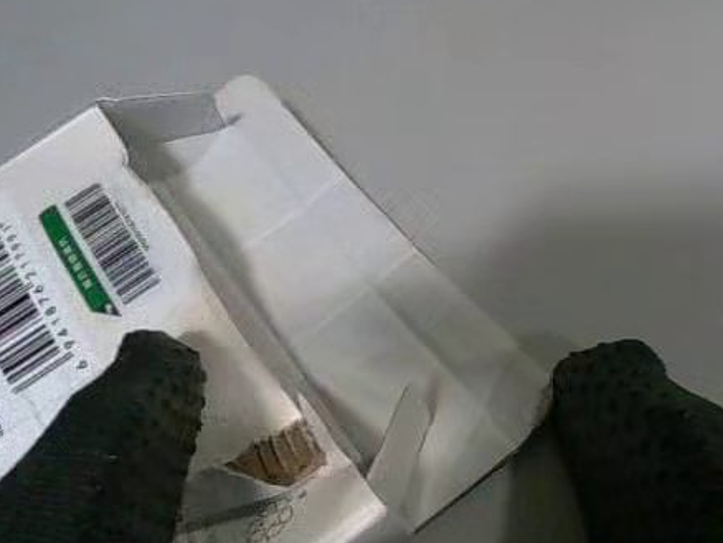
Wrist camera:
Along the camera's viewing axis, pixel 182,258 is 11 centimetres out.
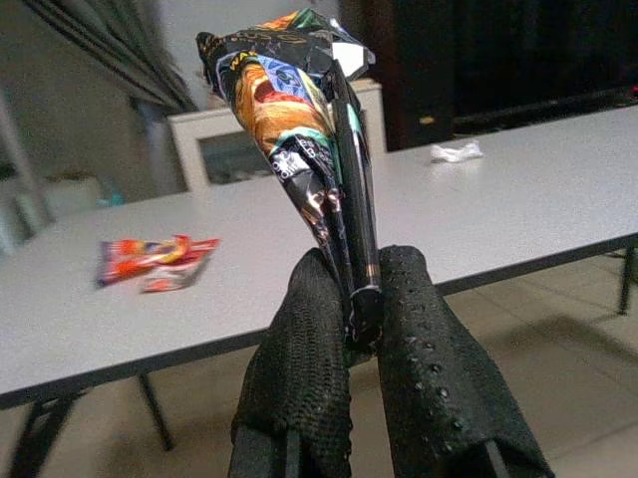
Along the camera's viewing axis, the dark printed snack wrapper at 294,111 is 11 centimetres out.
